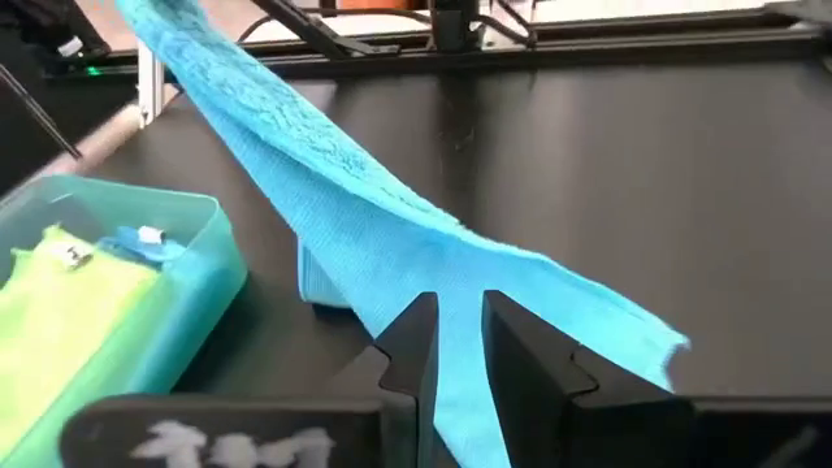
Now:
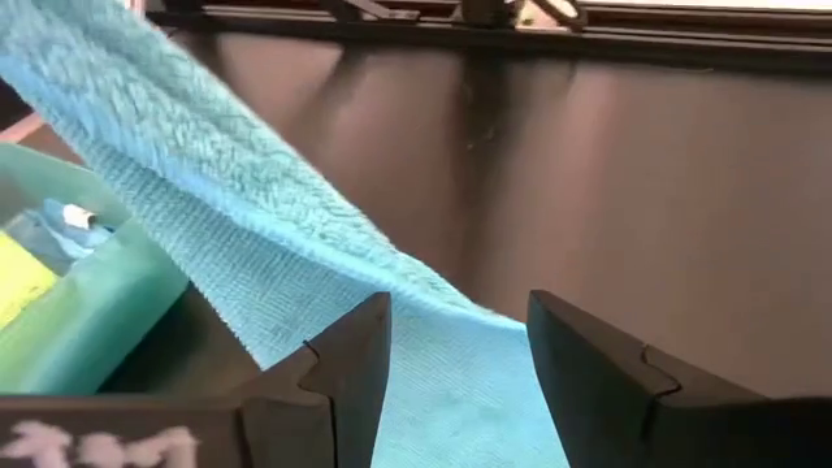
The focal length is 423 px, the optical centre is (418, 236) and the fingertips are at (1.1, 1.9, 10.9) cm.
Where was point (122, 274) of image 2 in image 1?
[202, 269]
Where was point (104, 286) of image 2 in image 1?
[191, 278]
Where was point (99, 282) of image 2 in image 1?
[187, 275]
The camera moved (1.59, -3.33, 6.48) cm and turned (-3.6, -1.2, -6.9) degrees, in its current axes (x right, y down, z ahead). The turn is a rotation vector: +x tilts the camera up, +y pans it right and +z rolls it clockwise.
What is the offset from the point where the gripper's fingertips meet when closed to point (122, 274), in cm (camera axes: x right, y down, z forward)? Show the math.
In image 1: (202, 269)
Lens distortion: small
Corrected for the turn = (202, 269) rotated by (3.6, 1.2, 6.9) degrees = (212, 217)
Parallax in x = 212 - 122 = 90 px
Pixels from centre = 212 - 418 = -206 px
Depth = (focal length * move right - pixels from centre * move ahead) / parallax = (423 * 1.59 - (-206) * 6.48) / 90 = (672.57 - (-1334.88)) / 90 = 2007.45 / 90 = 22.3 cm
Right of the camera: about -15.8 cm
Down from the camera: about 2.0 cm
From the fingertips = (right, down, depth) - fingertips = (-15.8, 2.0, 22.3) - (1.1, 1.9, 10.9) = (-16.9, 0.1, 11.4) cm
Between the fingers? no
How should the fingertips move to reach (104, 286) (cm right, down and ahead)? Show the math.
In image 1: (191, 278)
Lens distortion: small
Corrected for the turn = (191, 278) rotated by (3.6, 1.2, 6.9) degrees = (201, 224)
Parallax in x = 201 - 104 = 97 px
Pixels from centre = 201 - 418 = -217 px
Depth = (focal length * move right - pixels from centre * move ahead) / parallax = (423 * 1.59 - (-217) * 6.48) / 97 = (672.57 - (-1406.16)) / 97 = 2078.73 / 97 = 21.4 cm
Right of the camera: about -16.1 cm
Down from the camera: about 2.6 cm
From the fingertips = (right, down, depth) - fingertips = (-16.1, 2.6, 21.4) - (1.1, 1.9, 10.9) = (-17.2, 0.7, 10.5) cm
Between the fingers? no
